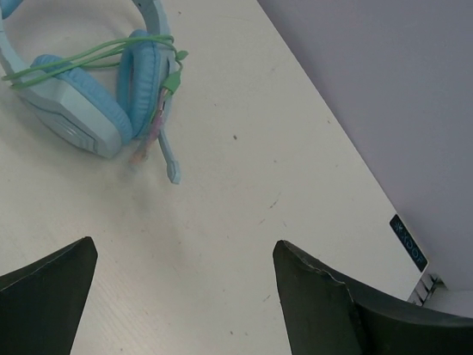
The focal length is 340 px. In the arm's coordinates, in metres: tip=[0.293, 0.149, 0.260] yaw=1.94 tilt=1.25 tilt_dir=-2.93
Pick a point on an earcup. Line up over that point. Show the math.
Earcup: at (139, 64)
Spot straight below the gripper: (97, 292)
Offset right in the picture: about 0.005 m
Offset up in the picture: about 0.223 m
Picture right, in the arm's axes = (cos(yaw), sin(yaw)) = (cos(1.94), sin(1.94)) = (-0.361, 0.933)
Picture up, in the arm's axes = (-sin(yaw), cos(yaw)) = (-0.933, -0.361)
Move = offset right * picture right + offset up * picture up = 0.005 * (-0.361, 0.933) + 0.223 * (-0.933, -0.361) = (-0.210, -0.076) m
Goal = tip + move = (0.293, 0.149) + (-0.210, -0.076) = (0.083, 0.073) m
Length of the move = sqrt((-0.210)^2 + (-0.076)^2) = 0.223 m
Already lined up (within 0.02 m)? 0.223 >= 0.02, so no
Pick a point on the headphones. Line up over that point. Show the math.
Headphones: at (66, 98)
Spot straight below the gripper: (97, 292)
Offset right in the picture: about -0.059 m
Offset up in the picture: about 0.162 m
Picture right, in the arm's axes = (cos(yaw), sin(yaw)) = (cos(1.94), sin(1.94)) = (-0.361, 0.933)
Picture up, in the arm's axes = (-sin(yaw), cos(yaw)) = (-0.933, -0.361)
Move = offset right * picture right + offset up * picture up = -0.059 * (-0.361, 0.933) + 0.162 * (-0.933, -0.361) = (-0.130, -0.114) m
Goal = tip + move = (0.293, 0.149) + (-0.130, -0.114) = (0.163, 0.035) m
Length of the move = sqrt((-0.130)^2 + (-0.114)^2) = 0.173 m
Already lined up (within 0.02 m)? 0.173 >= 0.02, so no
